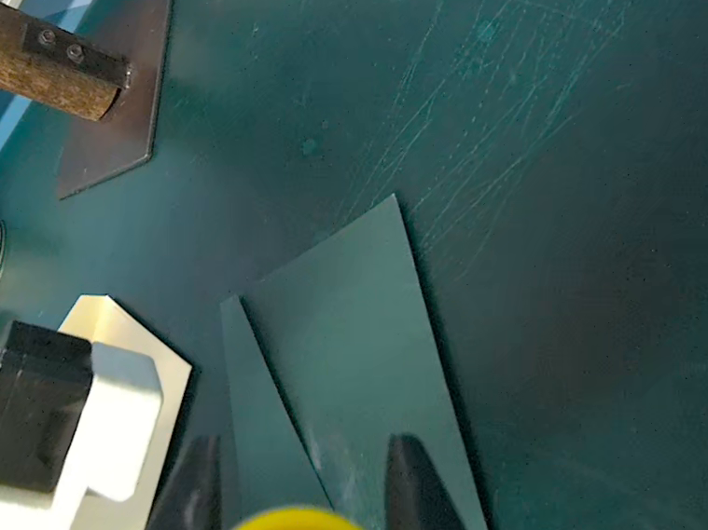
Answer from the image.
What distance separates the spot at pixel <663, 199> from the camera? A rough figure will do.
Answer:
Its depth is about 19 cm.
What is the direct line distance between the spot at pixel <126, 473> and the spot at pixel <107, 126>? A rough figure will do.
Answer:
They're about 33 cm apart.
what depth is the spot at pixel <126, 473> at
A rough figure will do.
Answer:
It's about 18 cm away.
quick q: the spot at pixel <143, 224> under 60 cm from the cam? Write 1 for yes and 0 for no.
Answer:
1
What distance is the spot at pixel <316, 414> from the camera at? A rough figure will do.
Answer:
That's 27 cm.
